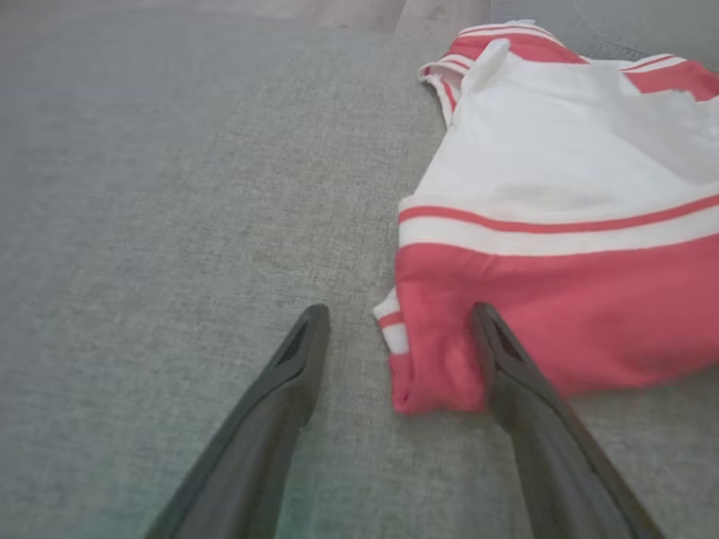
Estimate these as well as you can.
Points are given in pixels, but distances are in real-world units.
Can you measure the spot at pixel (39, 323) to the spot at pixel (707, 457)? 18.5 cm
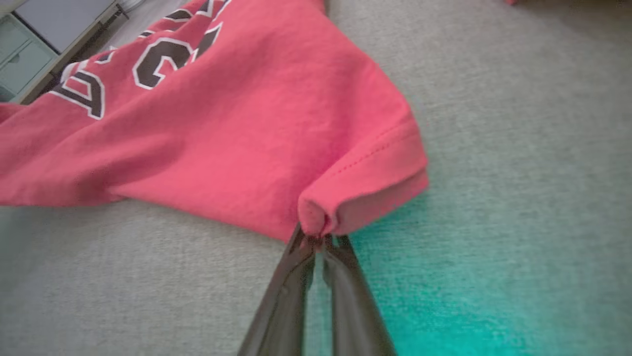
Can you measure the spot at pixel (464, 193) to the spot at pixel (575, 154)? 4.3 cm
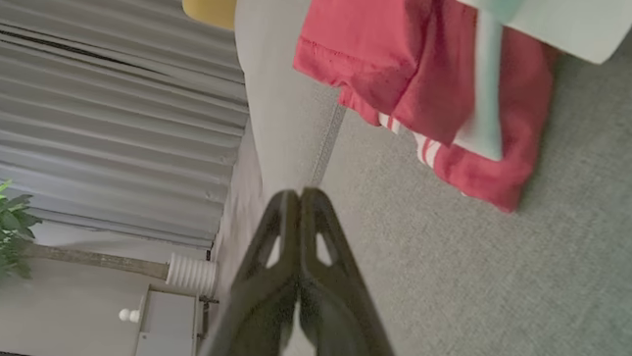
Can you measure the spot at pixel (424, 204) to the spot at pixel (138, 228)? 428.1 cm
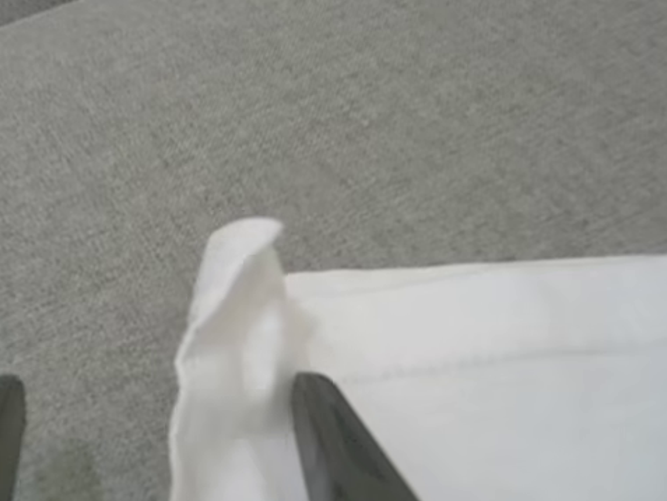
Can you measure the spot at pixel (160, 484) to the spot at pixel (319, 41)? 11.1 cm
